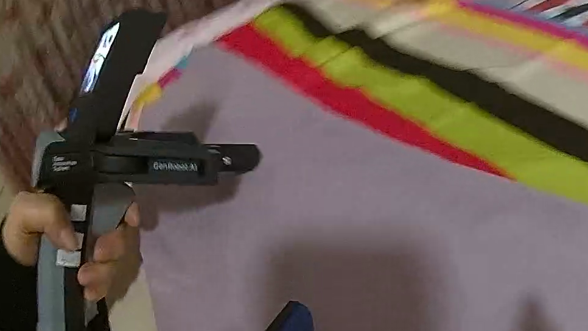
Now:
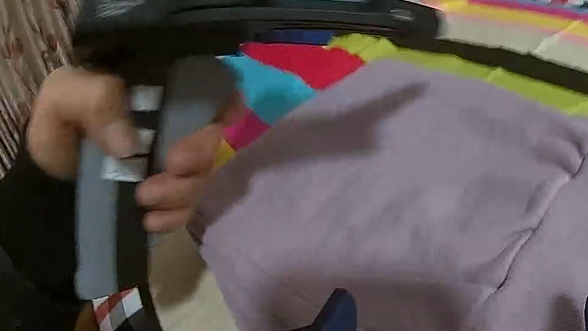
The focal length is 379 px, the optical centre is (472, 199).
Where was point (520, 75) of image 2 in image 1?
[488, 114]
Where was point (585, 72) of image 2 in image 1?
[560, 114]
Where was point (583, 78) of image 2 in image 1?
[555, 123]
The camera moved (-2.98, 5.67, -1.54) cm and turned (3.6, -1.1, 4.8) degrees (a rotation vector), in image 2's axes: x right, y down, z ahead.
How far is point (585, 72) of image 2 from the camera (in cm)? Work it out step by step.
Same point in image 1: (560, 114)
Lens distortion: too large to triangulate
Estimated depth ≈ 31.1 cm
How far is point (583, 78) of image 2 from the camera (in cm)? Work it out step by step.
Same point in image 1: (555, 123)
Lens distortion: too large to triangulate
Estimated depth ≈ 30.3 cm
